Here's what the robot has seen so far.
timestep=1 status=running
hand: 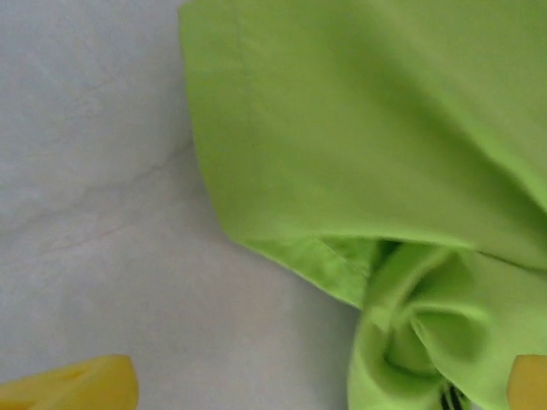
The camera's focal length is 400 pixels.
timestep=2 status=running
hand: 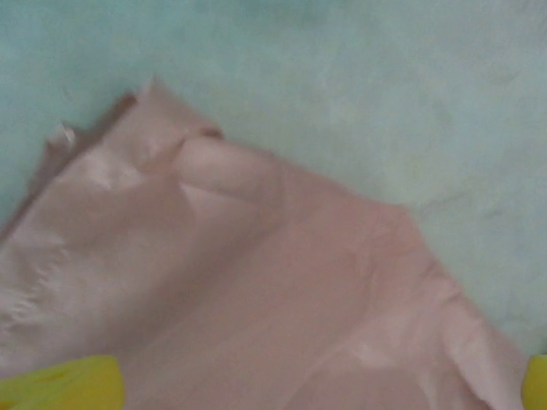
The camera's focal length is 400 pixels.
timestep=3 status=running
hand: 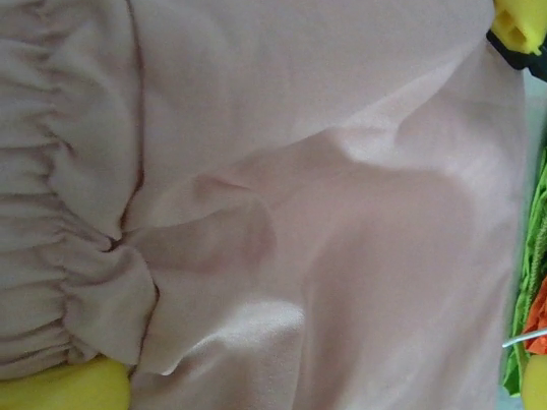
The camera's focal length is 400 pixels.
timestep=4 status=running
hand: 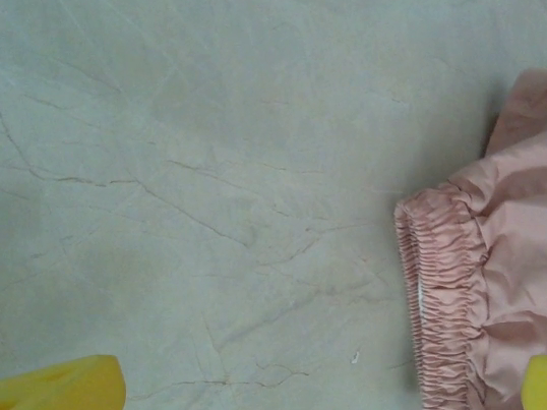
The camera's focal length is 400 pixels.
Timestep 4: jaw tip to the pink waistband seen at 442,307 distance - 17 cm.
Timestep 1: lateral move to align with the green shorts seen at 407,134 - Right 3 cm.
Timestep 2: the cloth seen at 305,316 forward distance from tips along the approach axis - 14 cm.
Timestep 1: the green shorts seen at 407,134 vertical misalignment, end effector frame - Up 4 cm.
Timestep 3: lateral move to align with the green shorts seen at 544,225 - Right 20 cm.
